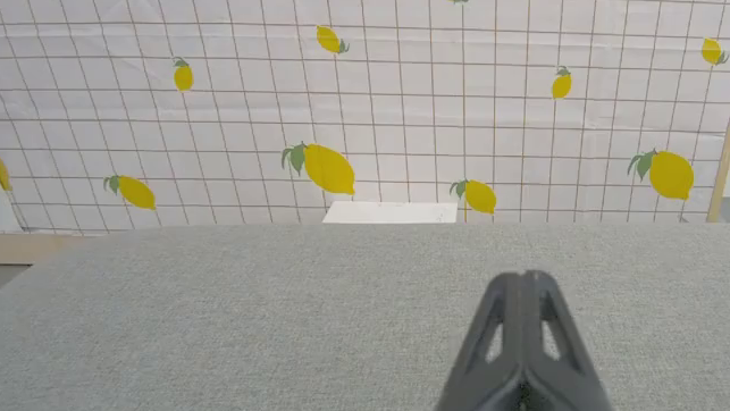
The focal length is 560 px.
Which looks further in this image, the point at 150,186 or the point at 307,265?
the point at 150,186

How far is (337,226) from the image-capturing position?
0.481 metres

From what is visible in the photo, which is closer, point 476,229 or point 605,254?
point 605,254

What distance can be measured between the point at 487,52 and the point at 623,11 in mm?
214

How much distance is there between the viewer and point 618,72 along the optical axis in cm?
83.4

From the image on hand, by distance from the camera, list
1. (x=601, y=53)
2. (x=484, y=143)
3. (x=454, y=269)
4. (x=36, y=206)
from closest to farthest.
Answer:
(x=454, y=269) < (x=601, y=53) < (x=484, y=143) < (x=36, y=206)

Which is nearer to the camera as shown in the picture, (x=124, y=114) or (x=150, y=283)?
(x=150, y=283)

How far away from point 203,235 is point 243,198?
57.9cm

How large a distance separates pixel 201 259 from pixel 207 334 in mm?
103

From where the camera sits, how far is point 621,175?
35.60 inches

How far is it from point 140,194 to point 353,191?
0.376m

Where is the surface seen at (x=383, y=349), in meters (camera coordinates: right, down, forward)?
(0.010, 0.082, 0.319)

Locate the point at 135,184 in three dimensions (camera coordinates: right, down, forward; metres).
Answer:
(-0.389, -0.033, 1.090)

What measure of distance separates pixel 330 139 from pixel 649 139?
53.5cm

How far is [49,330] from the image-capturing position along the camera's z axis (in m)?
0.392

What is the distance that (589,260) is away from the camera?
0.372 meters

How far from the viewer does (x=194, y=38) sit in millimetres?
947

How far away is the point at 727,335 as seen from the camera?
10.89 inches

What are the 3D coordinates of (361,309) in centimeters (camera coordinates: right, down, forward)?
(-0.2, 6.5, 35.6)

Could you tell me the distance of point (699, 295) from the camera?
313 mm

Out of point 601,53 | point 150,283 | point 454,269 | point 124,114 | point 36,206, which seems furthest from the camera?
point 36,206

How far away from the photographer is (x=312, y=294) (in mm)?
382

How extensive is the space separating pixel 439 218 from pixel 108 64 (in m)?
0.568
